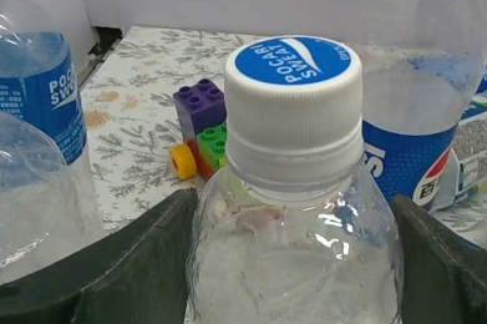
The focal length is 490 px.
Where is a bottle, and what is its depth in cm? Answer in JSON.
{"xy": [297, 261], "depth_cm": 11.0}
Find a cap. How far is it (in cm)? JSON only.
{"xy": [293, 86], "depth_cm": 9.3}
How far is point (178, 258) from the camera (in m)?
0.127
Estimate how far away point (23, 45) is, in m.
0.224
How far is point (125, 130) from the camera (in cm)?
43.7
